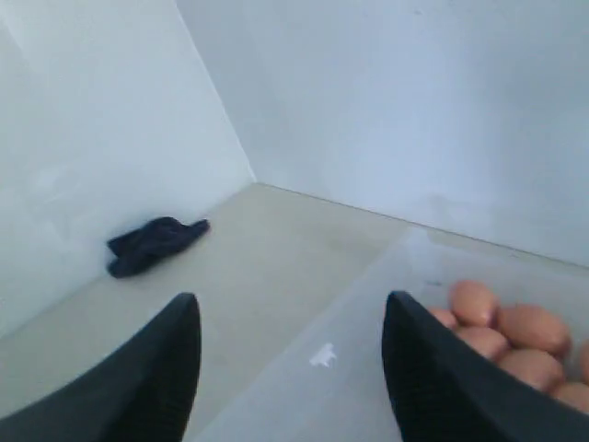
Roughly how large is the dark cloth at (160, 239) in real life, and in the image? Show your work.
Actual size: about 19.3 cm
Endpoints: (111, 263), (203, 220)
Size in the image = sqrt((203 - 111)^2 + (263 - 220)^2) = 102 px
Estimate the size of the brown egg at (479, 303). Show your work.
Actual size: about 4.2 cm
Endpoints: (450, 300), (496, 305)
Size in the image = sqrt((496 - 450)^2 + (305 - 300)^2) = 46 px
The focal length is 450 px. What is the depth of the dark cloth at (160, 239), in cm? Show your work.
Distance = focal length * actual size / size in the image = 450 * 19.3 / 102 = 85.1 cm
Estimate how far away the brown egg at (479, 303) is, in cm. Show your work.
Distance = focal length * actual size / size in the image = 450 * 4.2 / 46 = 41.1 cm
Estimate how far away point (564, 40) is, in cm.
35.6
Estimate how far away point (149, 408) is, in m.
0.076
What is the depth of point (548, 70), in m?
0.378
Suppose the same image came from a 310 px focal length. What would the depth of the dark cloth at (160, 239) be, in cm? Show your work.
Distance = focal length * actual size / size in the image = 310 * 19.3 / 102 = 58.7 cm
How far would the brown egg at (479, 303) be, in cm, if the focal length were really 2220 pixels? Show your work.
Distance = focal length * actual size / size in the image = 2220 * 4.2 / 46 = 202.7 cm
